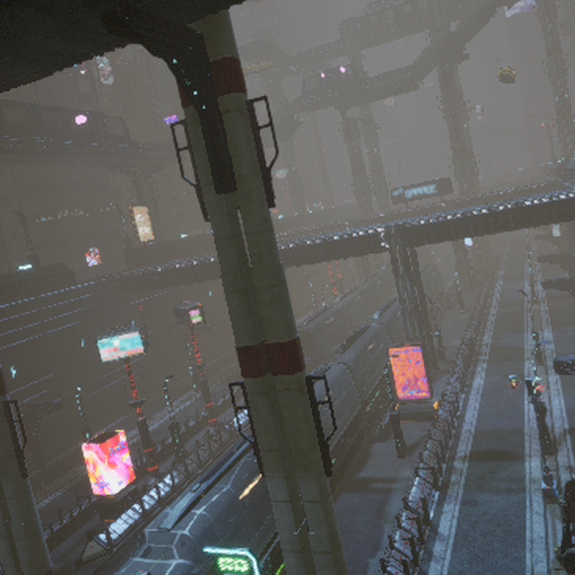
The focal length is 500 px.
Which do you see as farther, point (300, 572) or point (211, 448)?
point (211, 448)

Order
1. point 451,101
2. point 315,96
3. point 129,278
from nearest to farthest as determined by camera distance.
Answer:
point 129,278 < point 451,101 < point 315,96

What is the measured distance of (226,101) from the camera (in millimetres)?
15520

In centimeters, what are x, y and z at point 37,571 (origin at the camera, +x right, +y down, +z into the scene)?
(-1033, 1182, 2430)

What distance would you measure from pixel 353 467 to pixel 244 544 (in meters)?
10.0

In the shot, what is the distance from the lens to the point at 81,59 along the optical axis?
1620 cm

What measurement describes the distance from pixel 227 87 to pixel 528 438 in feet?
75.9

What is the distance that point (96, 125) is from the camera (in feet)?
160

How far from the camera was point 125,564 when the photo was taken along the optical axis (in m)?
26.8

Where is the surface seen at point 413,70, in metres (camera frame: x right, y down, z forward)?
(16.76, -28.91, 62.78)

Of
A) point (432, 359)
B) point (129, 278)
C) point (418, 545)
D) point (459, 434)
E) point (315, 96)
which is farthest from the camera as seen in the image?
point (315, 96)

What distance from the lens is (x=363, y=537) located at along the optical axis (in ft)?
73.8

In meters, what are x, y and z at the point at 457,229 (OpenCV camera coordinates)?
(11.71, -4.03, 33.04)

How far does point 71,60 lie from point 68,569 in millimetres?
22853

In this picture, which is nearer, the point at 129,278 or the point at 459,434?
the point at 459,434

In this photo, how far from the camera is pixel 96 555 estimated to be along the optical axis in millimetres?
26698

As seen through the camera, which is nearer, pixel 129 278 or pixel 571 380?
pixel 571 380

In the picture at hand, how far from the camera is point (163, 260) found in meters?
54.5

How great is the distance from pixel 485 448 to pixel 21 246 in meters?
50.8

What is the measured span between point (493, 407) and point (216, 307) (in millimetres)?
36900

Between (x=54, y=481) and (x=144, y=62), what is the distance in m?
54.5

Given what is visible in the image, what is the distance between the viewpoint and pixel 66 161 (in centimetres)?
4914

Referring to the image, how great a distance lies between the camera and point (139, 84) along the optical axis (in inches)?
2682
